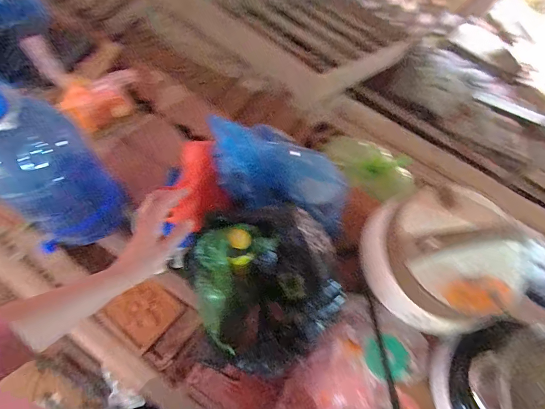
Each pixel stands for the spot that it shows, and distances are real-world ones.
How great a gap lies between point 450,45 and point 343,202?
1535 mm

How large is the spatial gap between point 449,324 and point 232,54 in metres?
1.08

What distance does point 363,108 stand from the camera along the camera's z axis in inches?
51.07

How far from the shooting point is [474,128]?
1756 mm

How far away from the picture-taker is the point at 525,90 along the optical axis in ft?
6.24

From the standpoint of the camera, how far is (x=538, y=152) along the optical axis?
173.5 cm

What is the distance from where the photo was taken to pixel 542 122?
5.367 ft

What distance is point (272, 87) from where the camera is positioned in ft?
4.13

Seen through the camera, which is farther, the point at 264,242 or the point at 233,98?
the point at 233,98

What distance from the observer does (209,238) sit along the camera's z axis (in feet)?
1.91

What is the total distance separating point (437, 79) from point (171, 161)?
1.53 metres

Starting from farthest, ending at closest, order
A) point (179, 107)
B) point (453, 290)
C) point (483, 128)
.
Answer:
point (483, 128)
point (179, 107)
point (453, 290)

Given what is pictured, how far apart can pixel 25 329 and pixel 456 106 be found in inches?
76.72

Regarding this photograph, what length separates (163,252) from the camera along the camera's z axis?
1.644ft

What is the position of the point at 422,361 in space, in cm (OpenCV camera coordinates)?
(28.0, 29.2, 64.3)

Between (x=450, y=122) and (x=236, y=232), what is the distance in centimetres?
162.9

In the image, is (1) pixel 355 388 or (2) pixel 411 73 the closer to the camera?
(1) pixel 355 388

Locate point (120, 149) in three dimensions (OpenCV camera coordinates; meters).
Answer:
(-0.376, -0.135, 0.850)

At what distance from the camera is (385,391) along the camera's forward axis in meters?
0.58

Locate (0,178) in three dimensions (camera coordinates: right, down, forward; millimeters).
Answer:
(-413, -39, 523)

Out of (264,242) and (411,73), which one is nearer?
(264,242)

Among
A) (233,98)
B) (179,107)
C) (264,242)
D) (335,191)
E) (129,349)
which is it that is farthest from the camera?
(233,98)

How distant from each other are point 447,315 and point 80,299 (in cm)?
53.6
